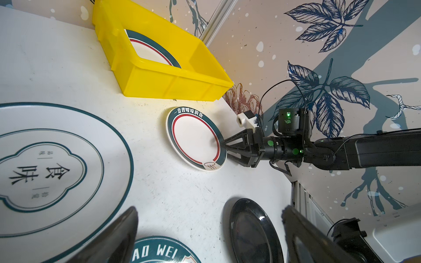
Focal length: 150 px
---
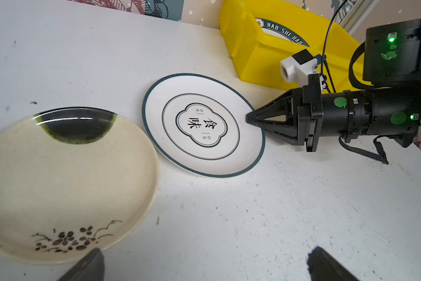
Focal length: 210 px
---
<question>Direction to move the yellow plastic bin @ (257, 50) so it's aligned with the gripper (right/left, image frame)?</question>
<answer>left</answer>
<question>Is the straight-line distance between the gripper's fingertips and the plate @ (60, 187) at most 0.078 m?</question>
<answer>no</answer>
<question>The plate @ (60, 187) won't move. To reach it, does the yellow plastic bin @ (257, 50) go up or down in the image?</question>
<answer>down</answer>
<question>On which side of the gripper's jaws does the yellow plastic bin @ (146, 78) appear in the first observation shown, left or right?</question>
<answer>left</answer>
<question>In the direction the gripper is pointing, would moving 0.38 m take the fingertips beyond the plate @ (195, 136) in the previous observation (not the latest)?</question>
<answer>yes</answer>
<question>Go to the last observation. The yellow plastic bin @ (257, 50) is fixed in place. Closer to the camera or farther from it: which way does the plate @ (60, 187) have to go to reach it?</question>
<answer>farther</answer>
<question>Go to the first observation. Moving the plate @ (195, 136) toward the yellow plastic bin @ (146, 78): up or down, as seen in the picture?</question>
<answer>up</answer>
